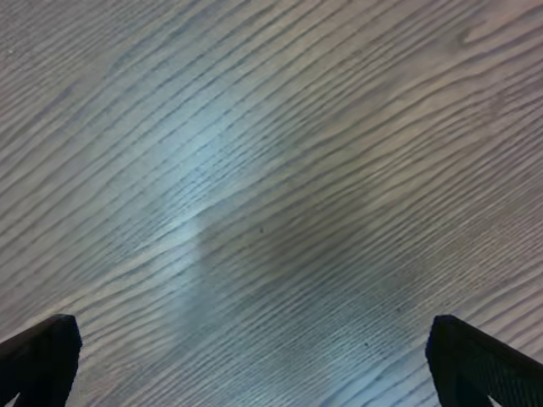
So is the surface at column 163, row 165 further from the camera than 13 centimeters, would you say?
yes

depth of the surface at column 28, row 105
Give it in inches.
9.5 inches

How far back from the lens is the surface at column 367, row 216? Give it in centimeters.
26.3 centimeters

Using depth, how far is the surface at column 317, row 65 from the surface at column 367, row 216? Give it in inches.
4.4 inches

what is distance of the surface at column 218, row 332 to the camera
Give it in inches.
10.2 inches

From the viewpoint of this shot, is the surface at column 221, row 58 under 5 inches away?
no

